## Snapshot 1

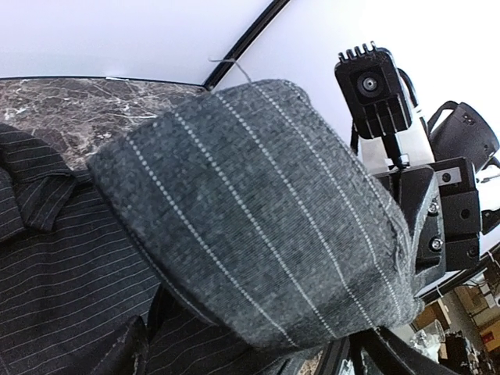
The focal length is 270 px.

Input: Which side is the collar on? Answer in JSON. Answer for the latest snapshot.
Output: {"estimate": "left"}
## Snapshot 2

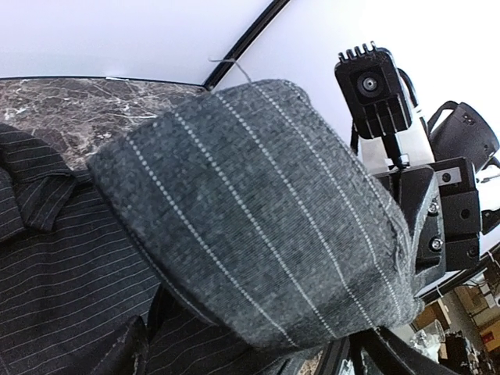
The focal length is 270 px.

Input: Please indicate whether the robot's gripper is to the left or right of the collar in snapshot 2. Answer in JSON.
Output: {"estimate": "right"}
